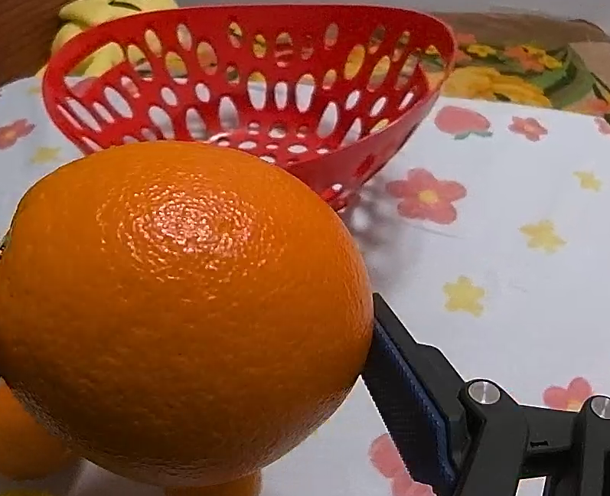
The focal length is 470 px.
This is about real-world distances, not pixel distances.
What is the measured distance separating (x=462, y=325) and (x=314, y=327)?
0.544 ft

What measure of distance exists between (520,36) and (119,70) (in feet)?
4.080

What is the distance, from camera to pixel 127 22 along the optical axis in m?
0.294

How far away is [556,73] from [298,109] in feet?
3.187

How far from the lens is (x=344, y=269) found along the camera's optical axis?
0.319 feet

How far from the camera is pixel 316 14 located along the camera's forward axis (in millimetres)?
329

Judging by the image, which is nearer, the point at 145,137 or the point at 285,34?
the point at 145,137

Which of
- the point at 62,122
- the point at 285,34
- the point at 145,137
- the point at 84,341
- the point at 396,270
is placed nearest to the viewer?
the point at 84,341

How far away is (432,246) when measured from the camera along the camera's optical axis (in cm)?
27.1

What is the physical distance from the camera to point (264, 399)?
0.084 metres

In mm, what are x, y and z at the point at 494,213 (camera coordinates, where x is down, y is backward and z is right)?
(-17, -289, 124)

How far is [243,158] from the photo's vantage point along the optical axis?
9.9 cm

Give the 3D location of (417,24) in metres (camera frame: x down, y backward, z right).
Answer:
(-0.137, -0.275, 0.079)

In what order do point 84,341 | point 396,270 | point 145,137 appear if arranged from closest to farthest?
point 84,341 < point 396,270 < point 145,137

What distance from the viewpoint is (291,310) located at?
0.086 metres

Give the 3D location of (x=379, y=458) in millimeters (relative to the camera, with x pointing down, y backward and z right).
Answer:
(89, -185, 35)

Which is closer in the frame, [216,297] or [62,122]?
[216,297]

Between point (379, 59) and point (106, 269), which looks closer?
point (106, 269)

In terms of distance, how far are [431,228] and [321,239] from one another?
7.91 inches

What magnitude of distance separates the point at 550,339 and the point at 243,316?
0.202 metres

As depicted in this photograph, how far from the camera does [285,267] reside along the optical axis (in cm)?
8.7

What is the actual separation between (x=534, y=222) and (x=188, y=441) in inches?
10.43

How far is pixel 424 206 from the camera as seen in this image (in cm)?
29.6
